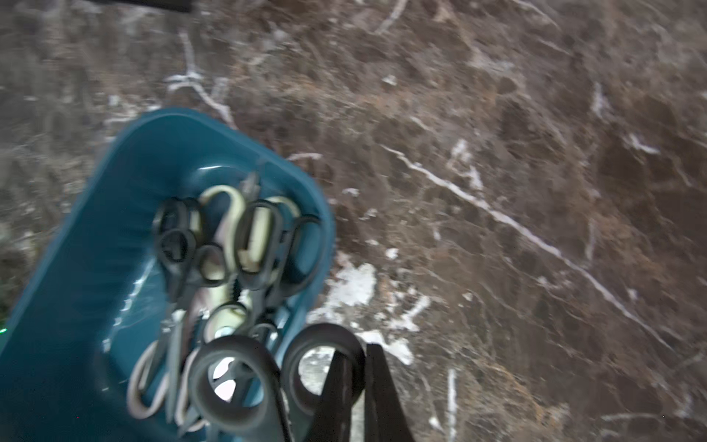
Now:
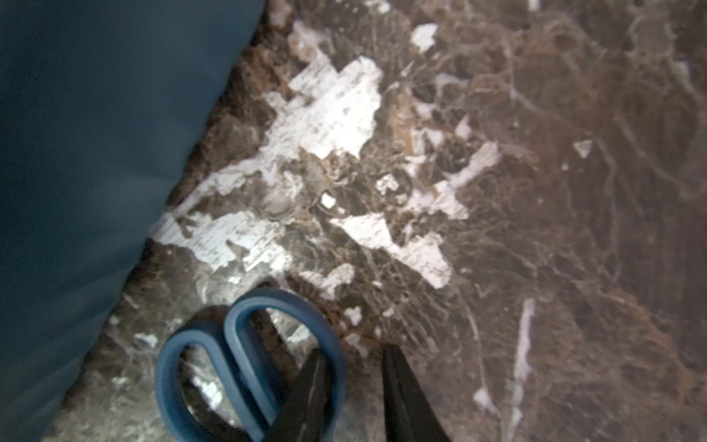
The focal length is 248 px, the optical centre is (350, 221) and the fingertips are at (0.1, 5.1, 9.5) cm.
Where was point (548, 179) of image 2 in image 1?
[453, 311]
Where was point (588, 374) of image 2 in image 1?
[487, 408]
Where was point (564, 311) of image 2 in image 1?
[470, 375]
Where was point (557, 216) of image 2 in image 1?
[460, 328]
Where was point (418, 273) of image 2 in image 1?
[397, 358]
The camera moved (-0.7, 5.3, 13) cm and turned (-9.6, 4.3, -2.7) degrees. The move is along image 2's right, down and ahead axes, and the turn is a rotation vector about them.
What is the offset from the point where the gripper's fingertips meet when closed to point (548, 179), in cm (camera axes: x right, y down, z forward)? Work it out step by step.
Same point in image 1: (453, 311)
Lens distortion: small
With the camera's turn undone = (453, 311) rotated by (9.6, -4.3, 2.7) degrees = (425, 268)
Parallax in x = 425 - 548 = -123 px
Pixels from centre = 425 - 350 = 75 px
Depth = (focal length × move right - pixels from centre × move ahead) / parallax = (248 × (-0.7) - 75 × 13) / (-123) = (-173.6 - 975) / (-123) = -1148.6 / (-123) = 9.3 cm
Right of the camera = (x - centre x) × depth / focal length = (548 - 350) × 9.3 / 248 = 7.4 cm
Down from the camera = (y - centre y) × depth / focal length = (179 - 221) × 9.3 / 248 = -1.6 cm
Offset = (right, down, depth) - fingertips = (7.4, -1.6, 9.3) - (0.1, 5.1, 9.5) = (7.3, -6.7, -0.2) cm
Between the fingers? no
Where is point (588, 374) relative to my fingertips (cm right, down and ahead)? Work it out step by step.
Same point in image 1: (487, 408)
Lens distortion: small
With the camera's turn undone = (487, 408) rotated by (9.6, -4.3, 2.7) degrees = (445, 350)
Parallax in x = 445 - 588 = -143 px
Pixels from centre = 445 - 350 = 95 px
Depth = (focal length × move right - pixels from centre × move ahead) / parallax = (248 × (-0.7) - 95 × 13) / (-143) = (-173.6 - 1235) / (-143) = -1408.6 / (-143) = 9.9 cm
Right of the camera ≈ 9.5 cm
Down from the camera ≈ 5.7 cm
Offset = (right, down, depth) - fingertips = (9.5, 5.7, 9.9) - (0.1, 5.1, 9.5) = (9.4, 0.6, 0.4) cm
Between the fingers? no
